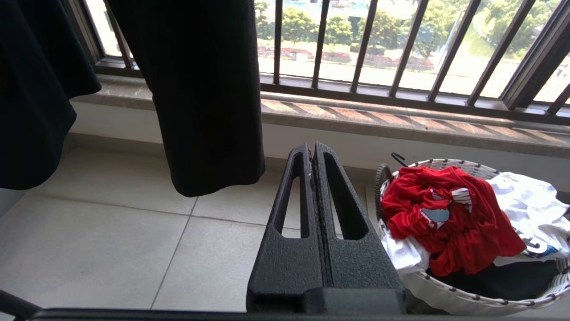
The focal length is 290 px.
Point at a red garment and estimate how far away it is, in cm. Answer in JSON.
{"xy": [466, 239], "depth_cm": 50.9}
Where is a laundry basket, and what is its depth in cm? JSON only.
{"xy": [436, 298], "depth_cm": 53.7}
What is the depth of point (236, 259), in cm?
87.0
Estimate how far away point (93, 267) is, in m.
0.836
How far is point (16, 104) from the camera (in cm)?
32.7
